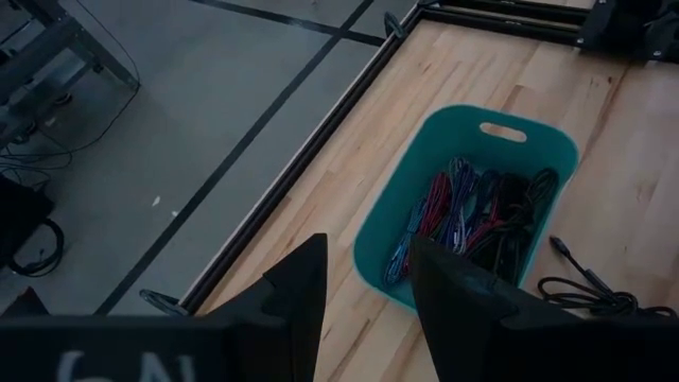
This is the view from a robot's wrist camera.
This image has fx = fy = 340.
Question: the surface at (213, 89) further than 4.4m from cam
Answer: no

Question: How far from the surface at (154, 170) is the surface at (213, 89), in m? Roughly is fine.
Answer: 0.6m

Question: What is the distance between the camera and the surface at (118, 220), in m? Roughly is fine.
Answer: 1.9m

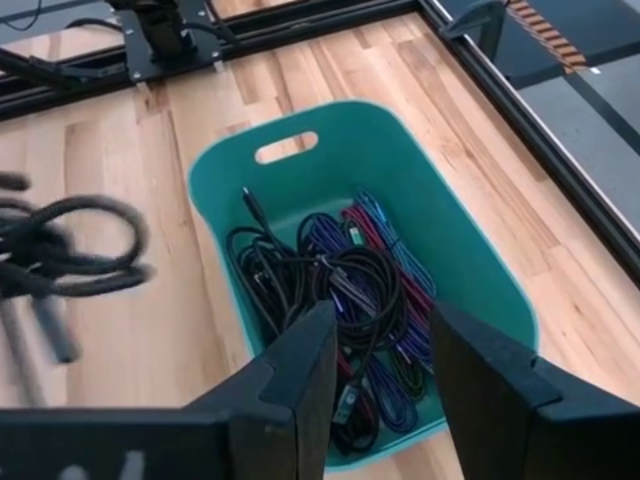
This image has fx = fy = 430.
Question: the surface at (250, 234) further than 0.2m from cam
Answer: yes

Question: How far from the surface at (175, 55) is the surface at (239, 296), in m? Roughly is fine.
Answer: 0.4m

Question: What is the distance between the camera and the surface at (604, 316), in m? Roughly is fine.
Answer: 0.4m

